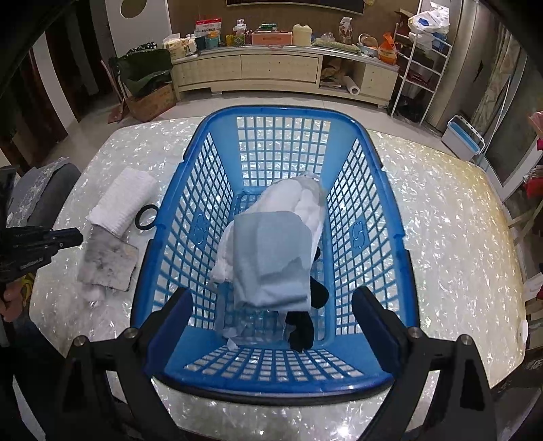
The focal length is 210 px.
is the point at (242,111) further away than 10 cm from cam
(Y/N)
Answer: Y
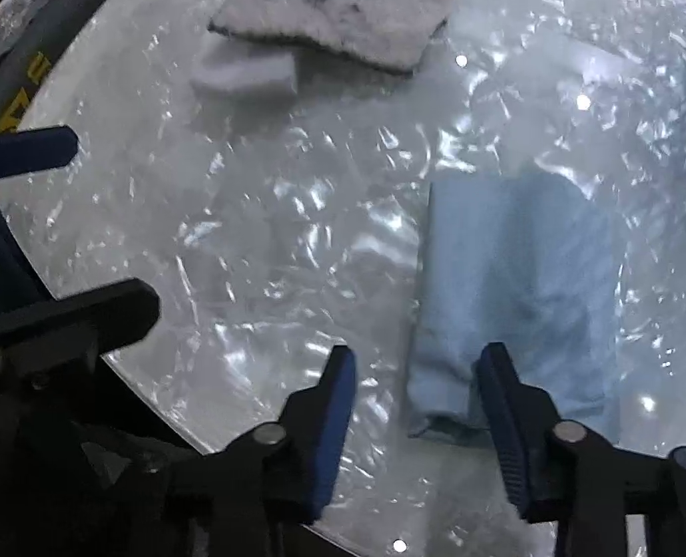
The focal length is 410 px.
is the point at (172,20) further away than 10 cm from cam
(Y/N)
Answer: Y
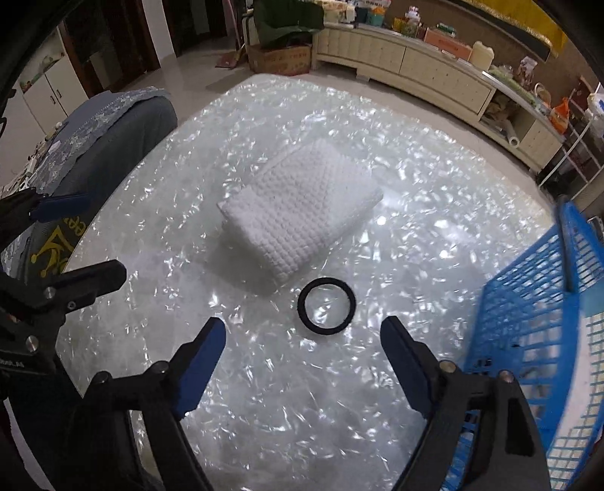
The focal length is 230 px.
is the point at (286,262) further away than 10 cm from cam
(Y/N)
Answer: Y
